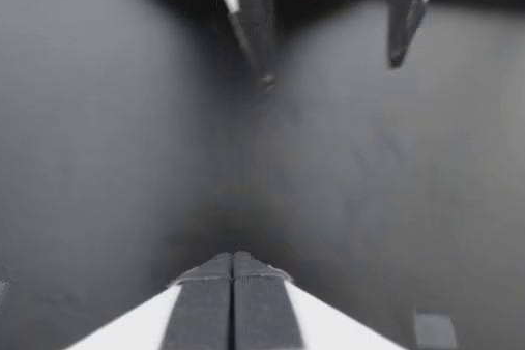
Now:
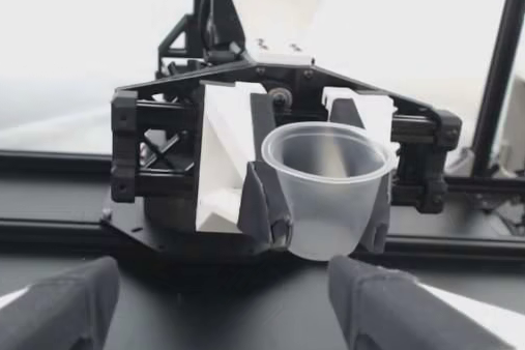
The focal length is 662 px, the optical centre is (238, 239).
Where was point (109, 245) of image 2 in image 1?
out of view
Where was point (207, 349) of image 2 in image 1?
[243, 79]
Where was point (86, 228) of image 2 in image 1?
out of view
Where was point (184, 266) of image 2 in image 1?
out of view
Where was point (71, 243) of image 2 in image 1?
out of view
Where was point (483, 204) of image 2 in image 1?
out of view
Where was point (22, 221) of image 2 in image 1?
out of view
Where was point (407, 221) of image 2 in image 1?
out of view
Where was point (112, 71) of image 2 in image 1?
out of view
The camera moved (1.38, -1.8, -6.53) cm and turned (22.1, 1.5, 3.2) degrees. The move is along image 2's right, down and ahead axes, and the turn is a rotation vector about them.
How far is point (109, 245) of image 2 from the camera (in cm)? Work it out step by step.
Match in image 1: out of view, so can't triangulate
Depth by eye ≈ 60.0 cm
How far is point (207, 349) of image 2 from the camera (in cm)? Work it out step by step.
Match in image 1: (243, 79)
Lens distortion: small
With the camera's turn undone = (243, 79) rotated by (-22.1, -1.5, -3.2) degrees = (224, 338)
Disparity in x = 224 - 207 = 17 px
Pixels from centre = 224 - 238 = -14 px
Depth = (focal length * move right - pixels from centre * move ahead) / disparity = (662 * 1.38 - (-14) * (-6.53)) / 17 = (913.56 - 91.42) / 17 = 822.14 / 17 = 48.4 cm
